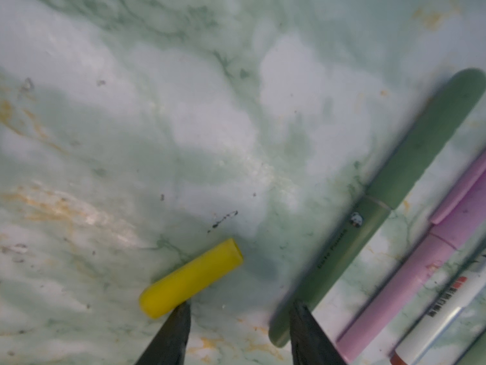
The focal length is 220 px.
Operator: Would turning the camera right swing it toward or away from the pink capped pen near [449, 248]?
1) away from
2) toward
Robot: 2
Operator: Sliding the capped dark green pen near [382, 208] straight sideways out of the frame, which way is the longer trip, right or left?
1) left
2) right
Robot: 1
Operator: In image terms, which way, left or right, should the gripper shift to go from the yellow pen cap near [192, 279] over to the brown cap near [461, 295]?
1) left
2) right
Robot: 2
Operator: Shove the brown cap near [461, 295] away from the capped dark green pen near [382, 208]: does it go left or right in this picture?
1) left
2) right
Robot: 2
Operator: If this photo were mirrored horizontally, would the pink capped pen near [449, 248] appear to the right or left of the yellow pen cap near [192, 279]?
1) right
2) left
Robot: 2
